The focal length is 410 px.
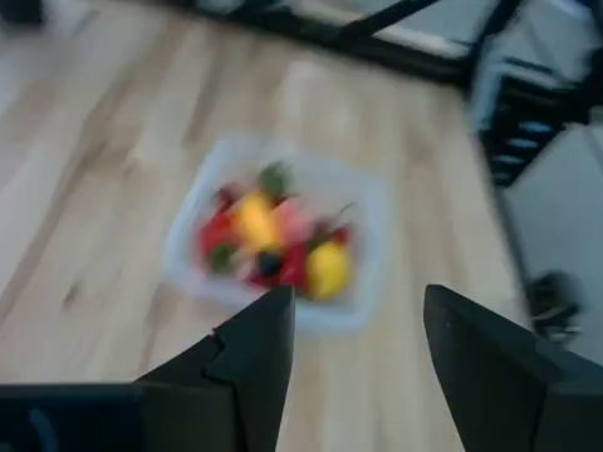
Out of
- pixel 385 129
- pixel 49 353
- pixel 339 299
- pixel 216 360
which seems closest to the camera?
pixel 216 360

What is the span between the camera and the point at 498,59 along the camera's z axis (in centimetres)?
67.9

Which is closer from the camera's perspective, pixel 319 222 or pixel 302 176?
pixel 319 222

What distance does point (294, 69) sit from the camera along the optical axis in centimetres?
62.8

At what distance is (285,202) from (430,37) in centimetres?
53.7

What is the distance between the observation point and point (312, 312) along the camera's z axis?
0.377 meters

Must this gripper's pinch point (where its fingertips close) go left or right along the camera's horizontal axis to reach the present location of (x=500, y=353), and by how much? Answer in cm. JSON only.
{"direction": "right", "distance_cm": 1.8}

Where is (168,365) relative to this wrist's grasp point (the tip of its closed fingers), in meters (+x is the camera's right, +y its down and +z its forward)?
(-0.037, 0.002, -0.044)

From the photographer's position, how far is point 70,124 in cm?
46.1

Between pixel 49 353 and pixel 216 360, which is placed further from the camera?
pixel 49 353

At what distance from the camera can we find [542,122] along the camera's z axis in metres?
0.721

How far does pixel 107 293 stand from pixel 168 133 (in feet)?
0.692

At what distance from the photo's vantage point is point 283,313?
87 millimetres

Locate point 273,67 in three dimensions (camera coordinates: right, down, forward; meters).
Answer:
(-0.042, -0.240, 0.620)

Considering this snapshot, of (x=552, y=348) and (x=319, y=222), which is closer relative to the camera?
(x=552, y=348)

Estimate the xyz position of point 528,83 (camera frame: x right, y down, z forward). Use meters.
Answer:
(0.394, -0.247, 0.682)

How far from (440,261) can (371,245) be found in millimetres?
86

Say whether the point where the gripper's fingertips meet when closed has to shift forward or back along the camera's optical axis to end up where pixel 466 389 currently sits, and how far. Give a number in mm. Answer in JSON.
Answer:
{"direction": "back", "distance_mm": 29}

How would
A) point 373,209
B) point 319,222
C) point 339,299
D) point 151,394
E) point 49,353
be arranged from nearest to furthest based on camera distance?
point 151,394
point 49,353
point 339,299
point 319,222
point 373,209

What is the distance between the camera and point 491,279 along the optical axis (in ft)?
1.538

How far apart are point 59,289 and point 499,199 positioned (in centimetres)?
53.8

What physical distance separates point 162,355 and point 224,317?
0.059 metres

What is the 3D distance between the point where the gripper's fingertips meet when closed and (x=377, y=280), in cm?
33.0

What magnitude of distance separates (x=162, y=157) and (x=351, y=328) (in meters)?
0.278

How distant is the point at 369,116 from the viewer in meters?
0.605

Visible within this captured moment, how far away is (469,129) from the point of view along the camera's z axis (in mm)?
651

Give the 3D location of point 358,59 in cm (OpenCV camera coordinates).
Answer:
(9.8, -28.4, 69.1)
